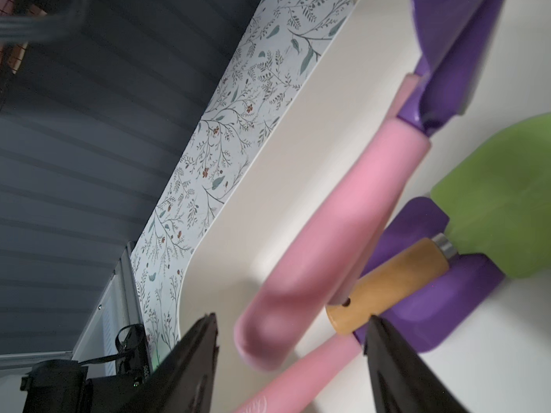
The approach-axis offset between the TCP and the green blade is 6.6 centimeters.
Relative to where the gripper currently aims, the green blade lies 13.8 centimeters to the right and 2.3 centimeters up.
